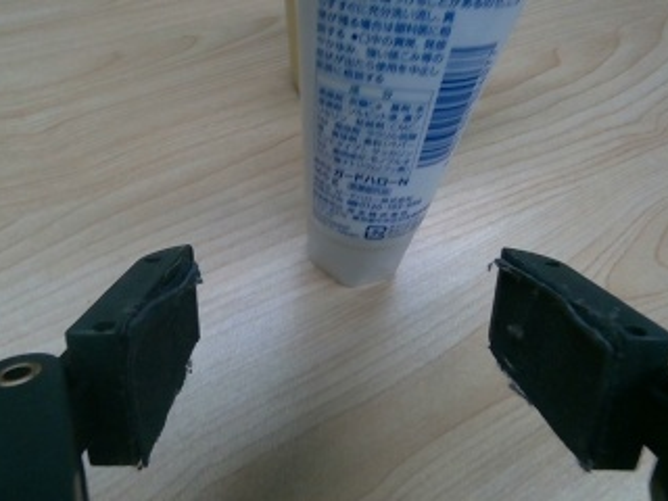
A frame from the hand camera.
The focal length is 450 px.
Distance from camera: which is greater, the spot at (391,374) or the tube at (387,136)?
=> It's the spot at (391,374).
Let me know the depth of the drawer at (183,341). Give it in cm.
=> I can't find the drawer in this picture.
